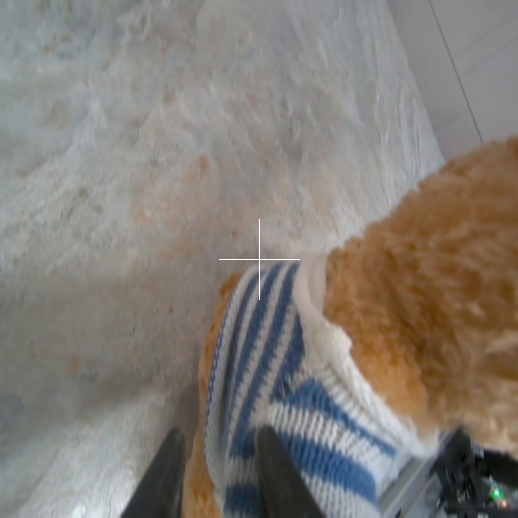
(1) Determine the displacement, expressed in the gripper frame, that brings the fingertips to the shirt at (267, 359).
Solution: 19 mm to the right, 14 mm up and 21 mm forward.
